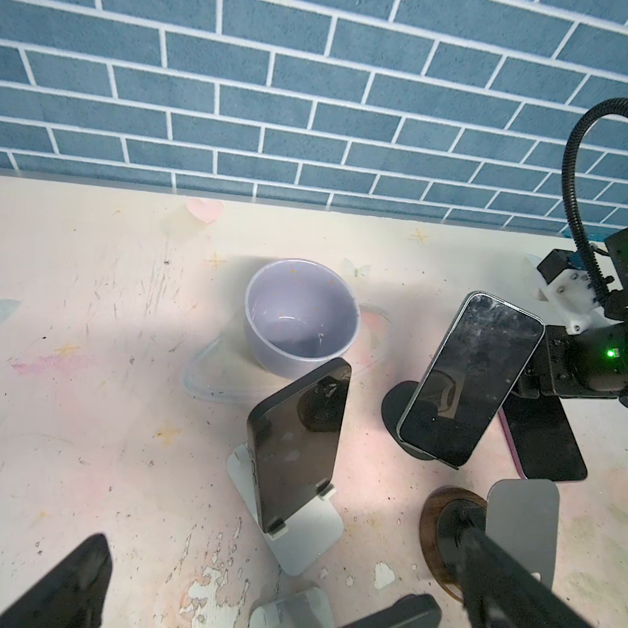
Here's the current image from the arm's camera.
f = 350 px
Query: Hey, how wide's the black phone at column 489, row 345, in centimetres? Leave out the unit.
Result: 7.3
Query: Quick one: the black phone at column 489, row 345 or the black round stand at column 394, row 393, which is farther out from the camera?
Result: black round stand
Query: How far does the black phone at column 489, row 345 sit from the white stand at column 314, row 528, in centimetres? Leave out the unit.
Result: 21.8
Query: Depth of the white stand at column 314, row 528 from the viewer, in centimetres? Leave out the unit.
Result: 31.7
